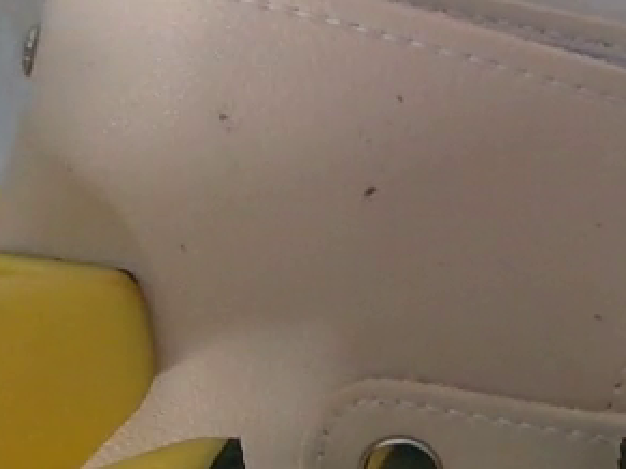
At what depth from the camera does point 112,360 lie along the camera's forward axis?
98mm

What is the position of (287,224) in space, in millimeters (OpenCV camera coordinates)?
(-3, -1, 98)

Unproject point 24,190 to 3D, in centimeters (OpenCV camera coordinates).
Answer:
(-3.3, -0.5, 10.3)

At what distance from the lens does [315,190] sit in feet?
0.314

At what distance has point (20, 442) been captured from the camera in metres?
0.088

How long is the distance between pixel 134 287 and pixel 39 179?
17mm

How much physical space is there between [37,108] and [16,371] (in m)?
0.030

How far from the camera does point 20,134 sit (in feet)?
0.334

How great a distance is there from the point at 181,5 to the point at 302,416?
0.163 feet

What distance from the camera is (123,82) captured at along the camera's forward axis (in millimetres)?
97

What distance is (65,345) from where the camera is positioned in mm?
93

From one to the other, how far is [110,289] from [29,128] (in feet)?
0.070

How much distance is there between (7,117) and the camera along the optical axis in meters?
0.173

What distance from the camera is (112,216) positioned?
101 millimetres

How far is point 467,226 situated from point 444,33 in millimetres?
22

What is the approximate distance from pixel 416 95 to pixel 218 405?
0.146 ft

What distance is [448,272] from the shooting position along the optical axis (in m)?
0.096

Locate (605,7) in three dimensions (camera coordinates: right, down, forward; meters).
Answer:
(0.035, -0.027, 0.097)
